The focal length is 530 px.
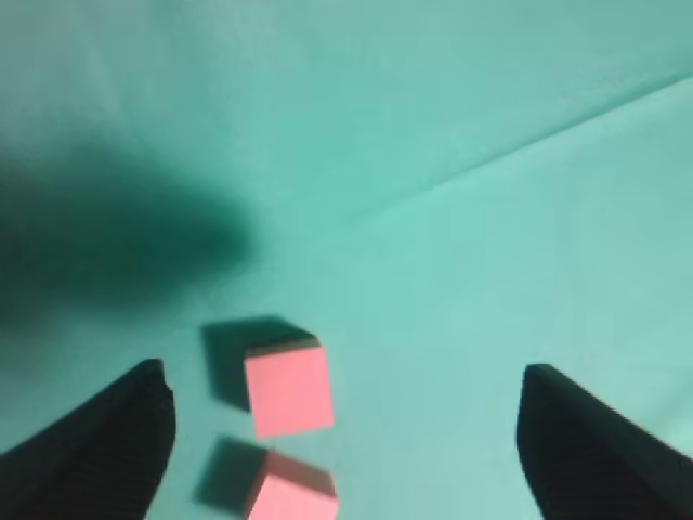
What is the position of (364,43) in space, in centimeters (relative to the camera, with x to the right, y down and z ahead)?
(0.7, -8.8, 23.9)

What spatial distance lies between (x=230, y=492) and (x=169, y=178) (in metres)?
0.136

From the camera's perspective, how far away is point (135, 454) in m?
0.099

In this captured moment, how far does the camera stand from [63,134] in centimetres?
21.9

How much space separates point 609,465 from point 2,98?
24.3 centimetres

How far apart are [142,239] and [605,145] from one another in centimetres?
21.9

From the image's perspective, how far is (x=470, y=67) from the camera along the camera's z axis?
0.819 feet

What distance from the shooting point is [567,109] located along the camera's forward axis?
0.257m

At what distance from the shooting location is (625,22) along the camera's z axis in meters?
0.261

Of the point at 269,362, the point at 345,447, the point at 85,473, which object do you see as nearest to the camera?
the point at 85,473

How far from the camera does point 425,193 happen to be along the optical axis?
0.237m

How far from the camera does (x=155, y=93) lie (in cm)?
22.4

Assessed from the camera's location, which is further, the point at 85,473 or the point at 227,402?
the point at 227,402

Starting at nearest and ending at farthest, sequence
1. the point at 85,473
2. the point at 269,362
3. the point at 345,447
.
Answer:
the point at 85,473 → the point at 269,362 → the point at 345,447

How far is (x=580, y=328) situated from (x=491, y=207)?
76 millimetres

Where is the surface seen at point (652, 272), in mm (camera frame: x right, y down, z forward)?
(149, 16, 264)

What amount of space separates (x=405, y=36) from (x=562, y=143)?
91 mm

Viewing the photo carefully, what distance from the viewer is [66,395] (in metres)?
0.219

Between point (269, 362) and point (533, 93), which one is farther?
point (533, 93)

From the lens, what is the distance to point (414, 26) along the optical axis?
9.67 inches

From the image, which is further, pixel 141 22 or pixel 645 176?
pixel 645 176

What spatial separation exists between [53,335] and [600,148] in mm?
260

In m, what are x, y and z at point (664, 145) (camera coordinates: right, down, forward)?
(0.155, -0.046, 0.263)
